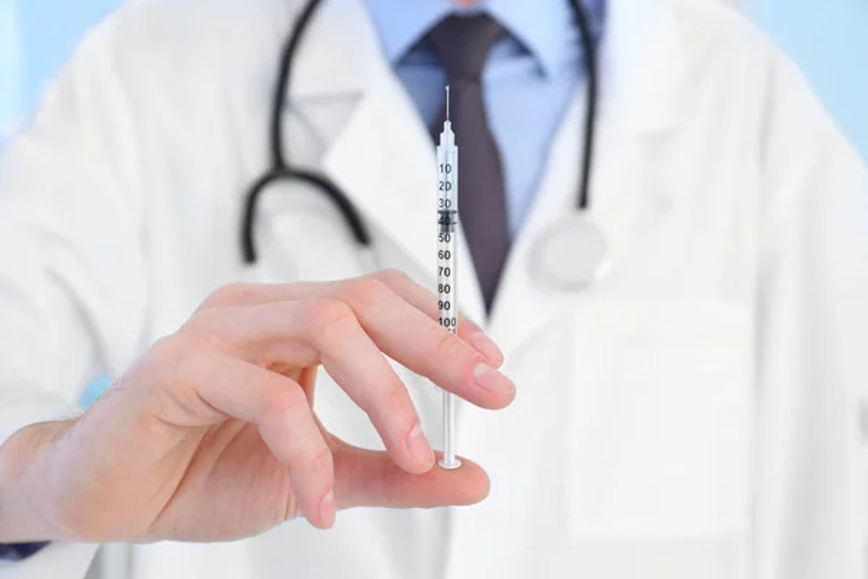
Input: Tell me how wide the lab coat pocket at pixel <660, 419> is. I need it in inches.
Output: My estimate is 5 in.
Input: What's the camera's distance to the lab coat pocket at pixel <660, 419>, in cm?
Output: The lab coat pocket at pixel <660, 419> sits about 68 cm away.
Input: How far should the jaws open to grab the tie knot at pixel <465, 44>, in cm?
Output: 4 cm, roughly.
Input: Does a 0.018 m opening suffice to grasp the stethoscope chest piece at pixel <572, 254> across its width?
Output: No
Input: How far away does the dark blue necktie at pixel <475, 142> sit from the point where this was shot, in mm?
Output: Approximately 683 mm.
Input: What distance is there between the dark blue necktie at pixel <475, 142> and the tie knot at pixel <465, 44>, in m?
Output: It comes to 0.05 m.
